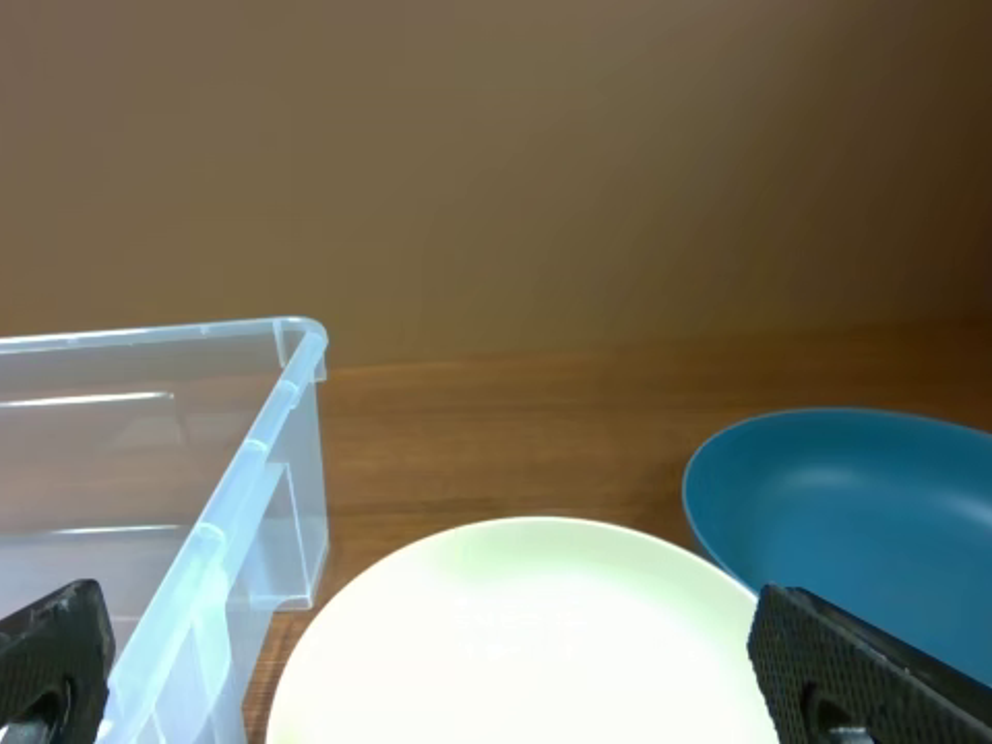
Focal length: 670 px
Prompt: Is the blue bowl seen at (897, 513) less than 17 cm away from the gripper tips or not? Answer yes or no.
Response: no

